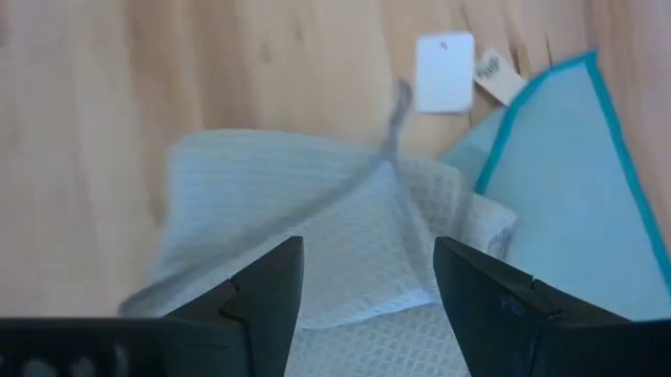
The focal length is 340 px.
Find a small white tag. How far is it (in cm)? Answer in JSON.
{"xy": [497, 78], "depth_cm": 21.6}
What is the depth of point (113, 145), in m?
0.233
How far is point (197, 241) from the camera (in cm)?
22.7
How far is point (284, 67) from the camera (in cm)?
22.6
